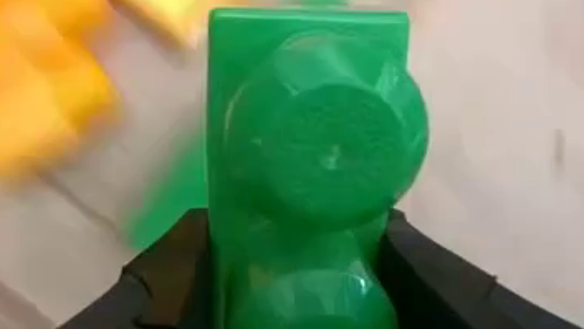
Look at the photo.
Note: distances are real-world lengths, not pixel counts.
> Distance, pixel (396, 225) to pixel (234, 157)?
~4 centimeters
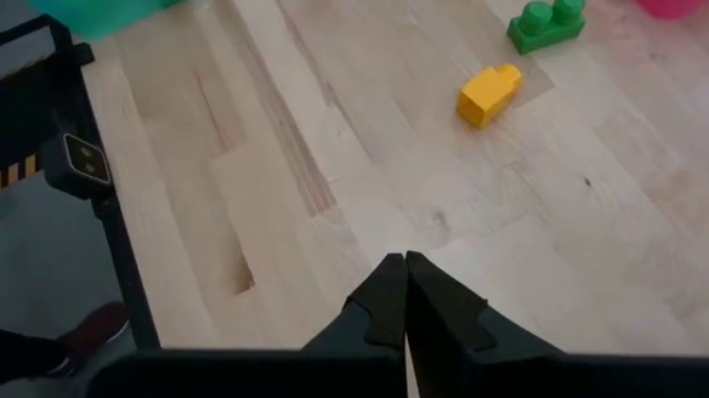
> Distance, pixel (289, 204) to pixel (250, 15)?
~23 centimeters
